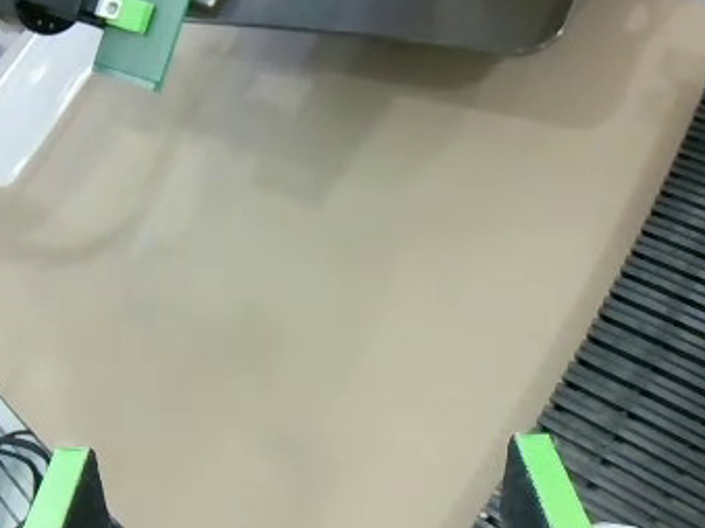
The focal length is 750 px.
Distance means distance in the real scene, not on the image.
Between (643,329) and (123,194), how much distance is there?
1.675 ft

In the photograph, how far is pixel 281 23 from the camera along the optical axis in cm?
63.5

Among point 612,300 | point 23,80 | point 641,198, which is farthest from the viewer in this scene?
point 23,80

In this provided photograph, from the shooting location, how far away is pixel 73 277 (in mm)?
709

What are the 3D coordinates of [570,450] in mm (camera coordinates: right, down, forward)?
(133, 112, 434)

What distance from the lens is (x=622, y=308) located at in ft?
1.50

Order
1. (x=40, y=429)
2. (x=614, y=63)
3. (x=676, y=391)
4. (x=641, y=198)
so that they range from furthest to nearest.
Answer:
(x=40, y=429) → (x=614, y=63) → (x=641, y=198) → (x=676, y=391)

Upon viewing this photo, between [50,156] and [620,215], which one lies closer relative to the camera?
[620,215]

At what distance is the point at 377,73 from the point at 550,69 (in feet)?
0.51

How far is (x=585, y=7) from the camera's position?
592 mm

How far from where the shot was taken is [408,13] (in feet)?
1.89

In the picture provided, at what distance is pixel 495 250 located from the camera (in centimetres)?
53.6

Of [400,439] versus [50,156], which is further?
[50,156]

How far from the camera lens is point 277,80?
0.70 metres

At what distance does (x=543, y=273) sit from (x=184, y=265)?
0.32 metres

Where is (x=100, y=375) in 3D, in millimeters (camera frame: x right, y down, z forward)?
(-223, 101, 642)

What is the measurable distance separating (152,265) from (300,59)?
0.789ft

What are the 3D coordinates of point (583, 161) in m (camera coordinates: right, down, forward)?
(0.171, -0.075, 0.535)

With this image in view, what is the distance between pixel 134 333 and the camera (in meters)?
0.65

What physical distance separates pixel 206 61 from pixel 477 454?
498mm

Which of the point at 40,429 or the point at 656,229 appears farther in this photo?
the point at 40,429

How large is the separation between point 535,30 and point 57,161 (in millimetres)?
556

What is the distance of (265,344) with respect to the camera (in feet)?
1.92
